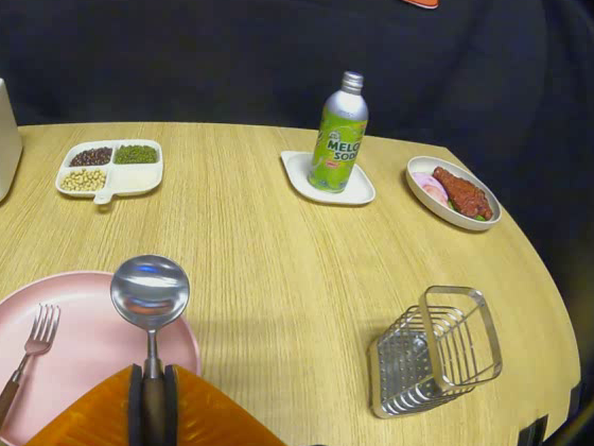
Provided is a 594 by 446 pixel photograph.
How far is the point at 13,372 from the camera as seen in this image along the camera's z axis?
189mm

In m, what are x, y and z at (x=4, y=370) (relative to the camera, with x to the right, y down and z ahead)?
(-0.225, 0.147, 0.186)

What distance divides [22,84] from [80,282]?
2.075 feet

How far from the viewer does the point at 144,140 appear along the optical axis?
0.526 metres

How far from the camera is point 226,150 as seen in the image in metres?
0.591

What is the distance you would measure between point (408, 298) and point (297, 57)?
0.553 m

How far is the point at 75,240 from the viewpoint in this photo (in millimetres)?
337

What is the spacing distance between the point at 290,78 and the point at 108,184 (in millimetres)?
464

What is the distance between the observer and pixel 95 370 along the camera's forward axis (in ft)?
0.736

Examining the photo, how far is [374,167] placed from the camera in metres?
0.647

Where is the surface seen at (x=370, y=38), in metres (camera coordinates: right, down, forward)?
(0.204, -0.432, 0.643)

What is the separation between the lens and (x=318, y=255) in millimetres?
423

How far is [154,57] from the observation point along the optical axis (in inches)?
23.02

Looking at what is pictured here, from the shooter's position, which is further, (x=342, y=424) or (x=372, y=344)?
(x=372, y=344)

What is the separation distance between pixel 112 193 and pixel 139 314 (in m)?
0.321

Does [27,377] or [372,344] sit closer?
[27,377]

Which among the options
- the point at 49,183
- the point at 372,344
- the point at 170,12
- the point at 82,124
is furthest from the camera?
the point at 82,124

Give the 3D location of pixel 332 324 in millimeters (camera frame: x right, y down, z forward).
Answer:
(42, 114, 343)

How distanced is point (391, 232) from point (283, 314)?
0.232 metres

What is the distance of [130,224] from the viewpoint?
15.08 inches

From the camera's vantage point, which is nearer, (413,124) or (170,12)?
(170,12)

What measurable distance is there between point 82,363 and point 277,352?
0.173 meters

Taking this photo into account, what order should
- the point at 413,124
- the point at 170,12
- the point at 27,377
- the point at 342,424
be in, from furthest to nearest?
the point at 413,124 → the point at 170,12 → the point at 342,424 → the point at 27,377
